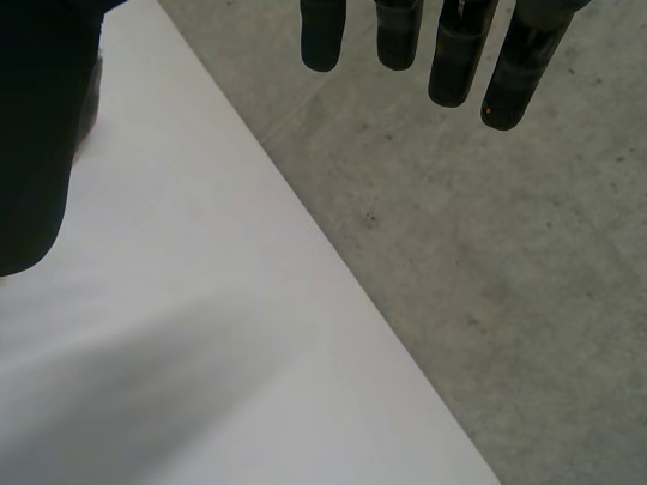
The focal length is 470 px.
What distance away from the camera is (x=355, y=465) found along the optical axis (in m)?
0.46

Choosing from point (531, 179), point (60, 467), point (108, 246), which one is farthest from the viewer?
point (531, 179)

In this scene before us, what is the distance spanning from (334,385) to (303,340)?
5.7 cm

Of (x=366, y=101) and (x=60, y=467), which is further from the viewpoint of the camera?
(x=366, y=101)

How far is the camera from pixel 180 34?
0.79 meters

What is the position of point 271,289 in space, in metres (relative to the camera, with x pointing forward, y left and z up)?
(0.534, 0.059, -0.052)

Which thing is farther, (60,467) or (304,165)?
(304,165)

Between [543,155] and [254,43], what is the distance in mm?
461

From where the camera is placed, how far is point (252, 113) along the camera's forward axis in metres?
0.76

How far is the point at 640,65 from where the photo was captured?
0.55m

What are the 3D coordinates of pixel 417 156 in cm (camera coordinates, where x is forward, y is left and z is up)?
(66.4, -13.1, 12.1)

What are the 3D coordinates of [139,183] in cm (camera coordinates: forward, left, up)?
(47.2, 18.7, 6.0)

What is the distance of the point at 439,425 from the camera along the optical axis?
0.64m

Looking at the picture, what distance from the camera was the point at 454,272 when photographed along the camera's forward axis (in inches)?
26.24

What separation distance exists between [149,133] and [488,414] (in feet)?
1.93

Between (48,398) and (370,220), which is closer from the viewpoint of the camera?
(48,398)

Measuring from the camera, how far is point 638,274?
57.7cm

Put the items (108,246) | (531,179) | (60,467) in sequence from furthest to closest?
1. (531,179)
2. (108,246)
3. (60,467)

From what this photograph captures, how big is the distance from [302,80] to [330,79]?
4.6cm

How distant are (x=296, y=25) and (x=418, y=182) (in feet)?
1.00

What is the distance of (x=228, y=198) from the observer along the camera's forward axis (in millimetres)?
582

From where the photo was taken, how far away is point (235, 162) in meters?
0.65

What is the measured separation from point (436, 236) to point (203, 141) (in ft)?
1.14
